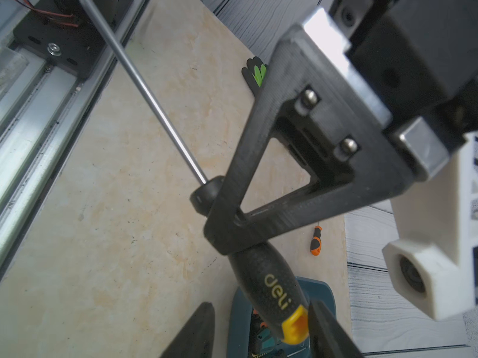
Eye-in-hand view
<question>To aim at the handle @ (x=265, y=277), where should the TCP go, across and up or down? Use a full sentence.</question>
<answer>The gripper is lined up with the handle @ (x=265, y=277) once it moves 0.1 cm right and 1.5 cm up.</answer>
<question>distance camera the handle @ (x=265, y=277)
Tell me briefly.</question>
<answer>The camera depth at the handle @ (x=265, y=277) is 8.9 cm.</answer>
